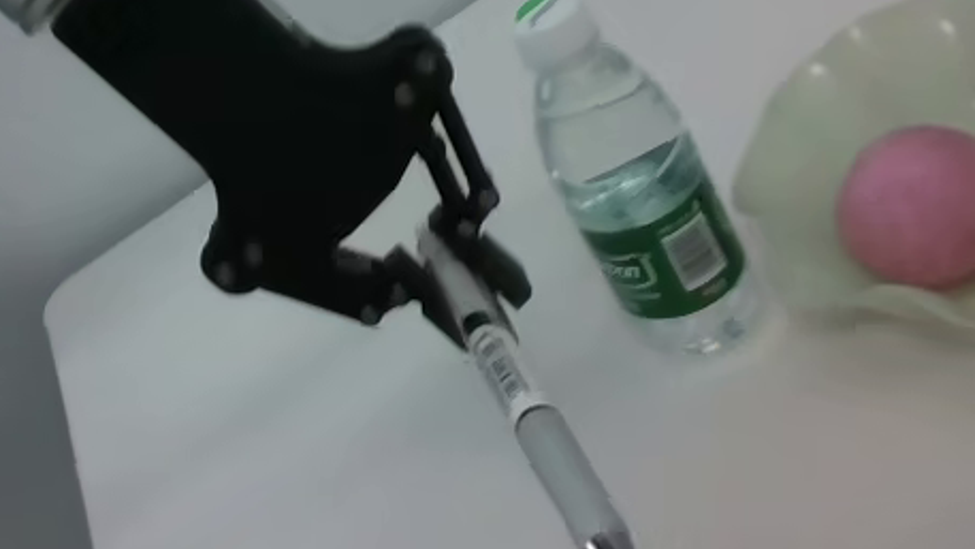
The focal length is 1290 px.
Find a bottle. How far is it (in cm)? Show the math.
Pixel: (621, 157)
Edge pixels: (566, 204), (692, 141)
Size in pixels = sqrt((692 - 566)**2 + (204 - 141)**2) = 141 px
Real size ~ 5.7 cm
Distance = focal length * real size / size in pixels = 1290 * 5.7 / 141 = 52.1 cm
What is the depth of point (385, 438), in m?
0.635
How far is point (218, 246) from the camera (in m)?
0.410
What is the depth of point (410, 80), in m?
0.381
